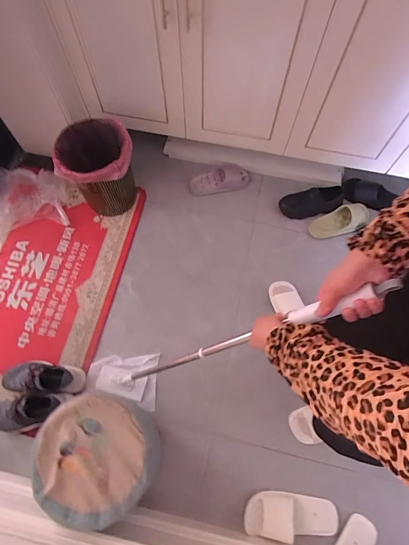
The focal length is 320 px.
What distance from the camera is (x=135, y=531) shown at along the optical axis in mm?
827

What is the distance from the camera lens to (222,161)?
140.8cm

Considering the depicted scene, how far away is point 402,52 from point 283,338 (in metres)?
0.882

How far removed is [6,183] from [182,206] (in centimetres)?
71.7

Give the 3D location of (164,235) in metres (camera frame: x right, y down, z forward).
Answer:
(-0.171, -0.158, 1.370)

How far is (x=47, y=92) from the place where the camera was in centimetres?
124.5

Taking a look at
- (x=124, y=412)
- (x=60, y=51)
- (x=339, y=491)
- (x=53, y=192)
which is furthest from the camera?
(x=53, y=192)

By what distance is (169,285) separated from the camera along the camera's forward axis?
1218 millimetres

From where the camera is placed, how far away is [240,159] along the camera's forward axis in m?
1.396

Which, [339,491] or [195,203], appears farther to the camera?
[195,203]

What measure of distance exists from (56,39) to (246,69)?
0.627 meters

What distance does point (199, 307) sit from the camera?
1201 mm

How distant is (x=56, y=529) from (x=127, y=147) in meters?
1.077

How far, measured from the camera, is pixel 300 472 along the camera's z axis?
1008 millimetres

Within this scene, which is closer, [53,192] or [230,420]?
[230,420]

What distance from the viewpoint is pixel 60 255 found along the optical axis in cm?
127.2

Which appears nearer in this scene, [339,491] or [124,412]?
[124,412]

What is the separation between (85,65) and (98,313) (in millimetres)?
905

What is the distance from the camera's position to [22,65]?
113.8 cm

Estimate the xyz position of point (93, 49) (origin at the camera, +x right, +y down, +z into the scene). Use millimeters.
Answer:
(-389, -780, 1131)

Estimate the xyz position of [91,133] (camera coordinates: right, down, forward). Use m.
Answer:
(-0.401, -0.495, 1.147)

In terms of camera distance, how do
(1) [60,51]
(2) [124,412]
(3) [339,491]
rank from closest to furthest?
(2) [124,412] → (3) [339,491] → (1) [60,51]

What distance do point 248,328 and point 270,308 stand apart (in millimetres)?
115
